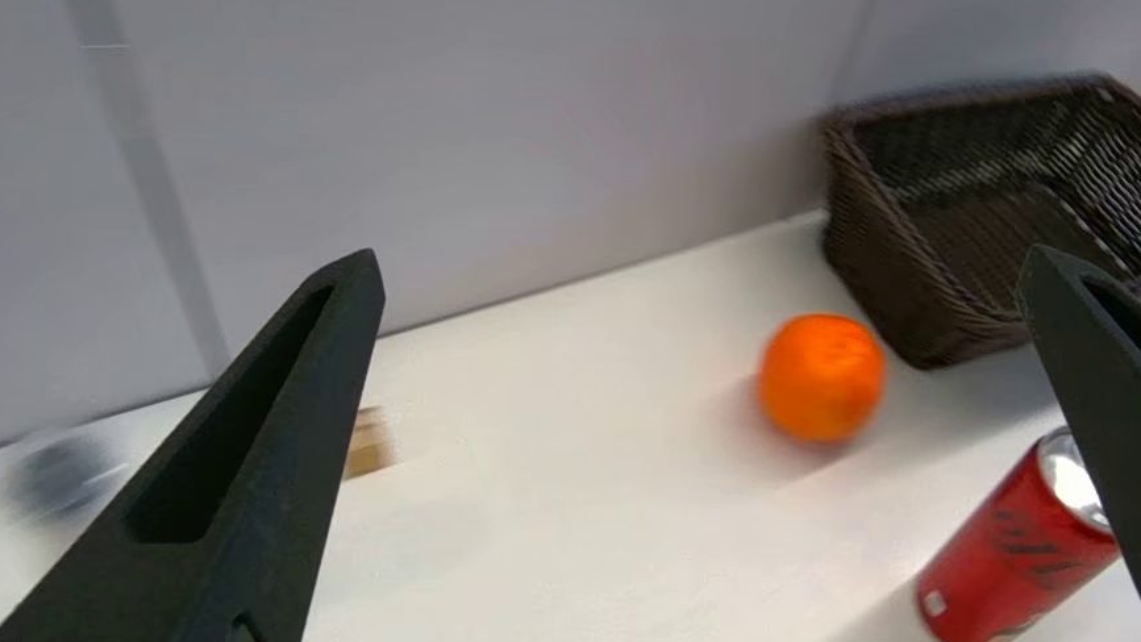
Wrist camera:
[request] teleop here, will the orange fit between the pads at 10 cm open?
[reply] Yes
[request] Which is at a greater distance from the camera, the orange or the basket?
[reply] The basket
